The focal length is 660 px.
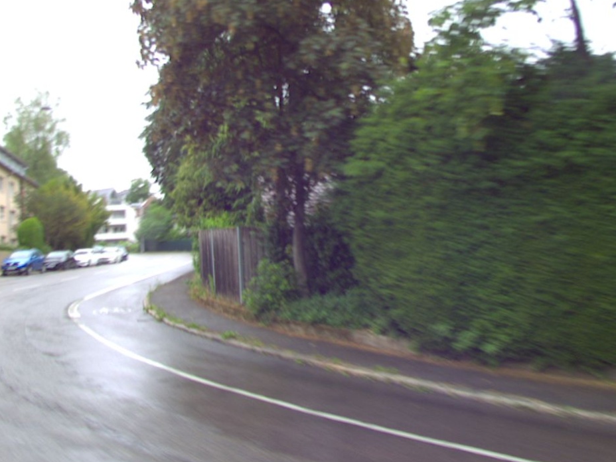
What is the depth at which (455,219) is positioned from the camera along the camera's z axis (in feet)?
30.8

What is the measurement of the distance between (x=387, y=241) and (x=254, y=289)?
5.74 meters

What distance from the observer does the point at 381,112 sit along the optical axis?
10.7m

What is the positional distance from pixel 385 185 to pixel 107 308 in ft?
38.9

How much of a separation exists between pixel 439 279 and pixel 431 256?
0.34 metres

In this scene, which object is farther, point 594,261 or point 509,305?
point 509,305

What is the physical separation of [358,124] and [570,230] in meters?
4.13

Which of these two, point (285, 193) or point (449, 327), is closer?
point (449, 327)

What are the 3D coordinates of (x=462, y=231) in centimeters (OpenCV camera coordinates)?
(211, 1, 928)

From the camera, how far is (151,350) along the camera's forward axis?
446 inches

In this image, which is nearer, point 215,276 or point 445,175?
point 445,175

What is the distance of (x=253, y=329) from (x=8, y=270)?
31192 millimetres

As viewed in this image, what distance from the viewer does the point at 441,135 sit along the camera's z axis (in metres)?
9.44

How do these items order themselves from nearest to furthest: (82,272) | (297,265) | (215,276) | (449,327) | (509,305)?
(509,305), (449,327), (297,265), (215,276), (82,272)

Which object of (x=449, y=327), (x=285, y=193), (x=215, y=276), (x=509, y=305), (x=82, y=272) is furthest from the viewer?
(x=82, y=272)

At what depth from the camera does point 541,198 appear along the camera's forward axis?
27.7 feet

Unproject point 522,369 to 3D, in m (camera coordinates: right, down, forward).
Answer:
(2.84, 1.81, 9.00)

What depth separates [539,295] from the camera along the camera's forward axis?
857 cm

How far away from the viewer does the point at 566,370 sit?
8606 millimetres

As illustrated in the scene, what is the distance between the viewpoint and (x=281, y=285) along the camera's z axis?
1369 cm

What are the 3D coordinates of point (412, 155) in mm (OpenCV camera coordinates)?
(1509, -1060, 9849)

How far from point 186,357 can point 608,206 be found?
22.0ft

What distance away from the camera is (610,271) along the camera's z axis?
26.3 ft
